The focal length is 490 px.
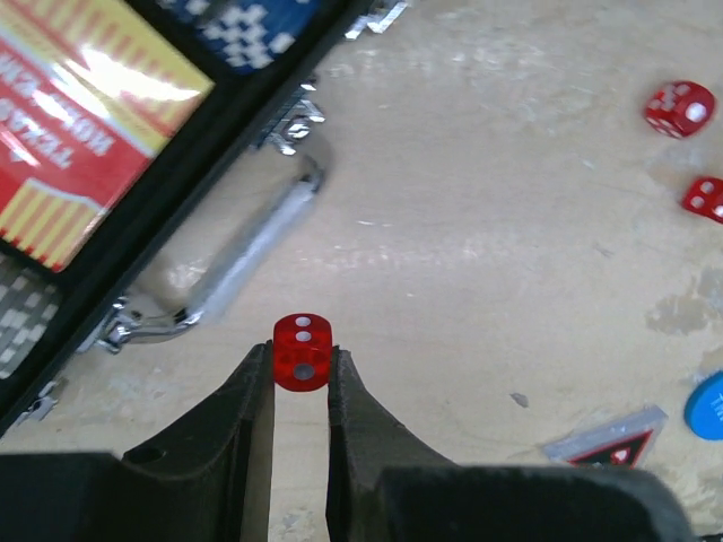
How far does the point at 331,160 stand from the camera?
20.3cm

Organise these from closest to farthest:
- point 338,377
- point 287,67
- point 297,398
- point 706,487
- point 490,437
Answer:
point 338,377
point 287,67
point 297,398
point 490,437
point 706,487

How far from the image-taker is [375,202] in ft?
0.703

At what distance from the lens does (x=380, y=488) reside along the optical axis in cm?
3.7

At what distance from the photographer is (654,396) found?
292 millimetres

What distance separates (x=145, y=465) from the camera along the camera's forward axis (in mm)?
62

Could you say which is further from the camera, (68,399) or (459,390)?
(459,390)

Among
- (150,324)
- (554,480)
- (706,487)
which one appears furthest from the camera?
(706,487)

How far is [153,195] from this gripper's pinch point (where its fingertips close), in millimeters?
78

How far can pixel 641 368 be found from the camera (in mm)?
281

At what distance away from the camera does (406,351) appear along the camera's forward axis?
0.813ft

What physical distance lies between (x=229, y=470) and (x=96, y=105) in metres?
0.140

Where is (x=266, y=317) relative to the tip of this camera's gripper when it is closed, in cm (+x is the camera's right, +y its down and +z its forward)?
(-2.7, -0.4, 7.9)

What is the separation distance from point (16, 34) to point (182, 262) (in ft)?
0.327

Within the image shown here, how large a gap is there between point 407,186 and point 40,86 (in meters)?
0.141

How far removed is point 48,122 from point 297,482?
21.6 cm

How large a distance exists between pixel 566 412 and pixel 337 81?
0.724 feet

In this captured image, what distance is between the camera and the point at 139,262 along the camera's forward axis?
0.169 metres

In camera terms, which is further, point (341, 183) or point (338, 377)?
point (341, 183)

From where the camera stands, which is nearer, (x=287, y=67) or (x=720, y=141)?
(x=287, y=67)

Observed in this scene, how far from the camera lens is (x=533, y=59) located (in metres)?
0.203

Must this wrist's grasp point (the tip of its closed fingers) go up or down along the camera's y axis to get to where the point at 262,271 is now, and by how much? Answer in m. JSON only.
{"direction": "up", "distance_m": 0.025}

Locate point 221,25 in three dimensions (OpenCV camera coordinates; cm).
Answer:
(-4.1, -7.2, 13.9)

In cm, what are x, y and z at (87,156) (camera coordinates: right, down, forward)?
(-9.3, -3.9, 15.9)

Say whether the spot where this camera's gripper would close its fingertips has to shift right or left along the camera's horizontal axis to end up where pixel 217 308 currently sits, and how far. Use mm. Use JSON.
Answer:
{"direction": "left", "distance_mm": 45}

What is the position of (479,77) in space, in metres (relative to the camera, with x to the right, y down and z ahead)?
(0.048, -0.079, 0.202)

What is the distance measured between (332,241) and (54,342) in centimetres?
11.8
